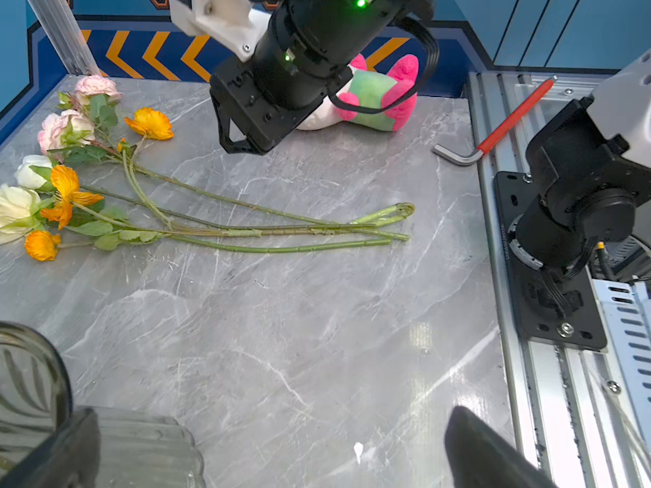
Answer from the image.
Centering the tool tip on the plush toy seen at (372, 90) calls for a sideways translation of 5.4 inches right.
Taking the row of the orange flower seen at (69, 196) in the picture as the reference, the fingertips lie below it.
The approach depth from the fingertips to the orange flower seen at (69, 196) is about 12.4 inches.
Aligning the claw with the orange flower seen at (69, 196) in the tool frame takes 8.9 inches left and 2.6 inches down.
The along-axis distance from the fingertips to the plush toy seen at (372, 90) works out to 16.8 inches.
